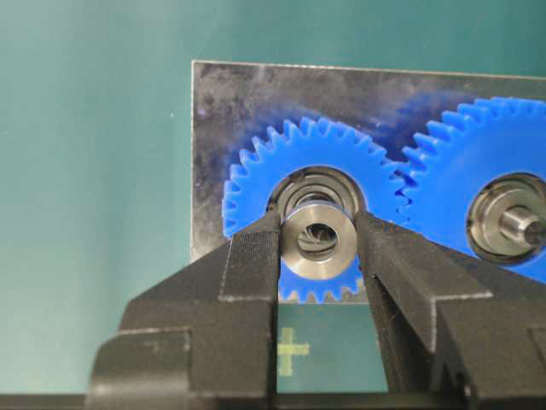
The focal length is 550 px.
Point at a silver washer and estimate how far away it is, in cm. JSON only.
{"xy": [322, 265], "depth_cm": 16.7}
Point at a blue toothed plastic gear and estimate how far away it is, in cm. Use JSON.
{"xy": [322, 143], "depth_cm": 18.5}
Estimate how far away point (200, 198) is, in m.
0.228
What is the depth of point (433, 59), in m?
0.247
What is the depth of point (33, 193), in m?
0.248
